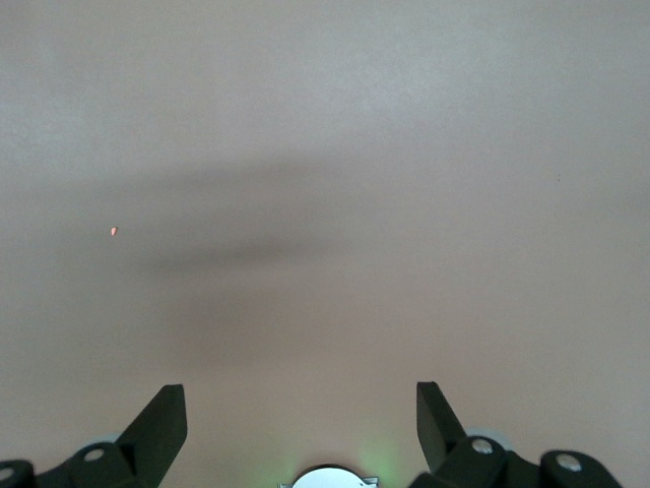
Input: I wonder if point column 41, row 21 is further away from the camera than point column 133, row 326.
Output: No.
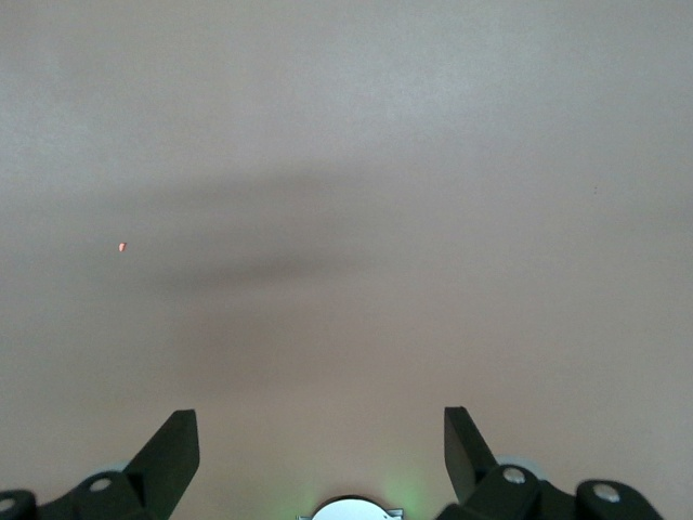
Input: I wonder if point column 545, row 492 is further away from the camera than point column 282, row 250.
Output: No.
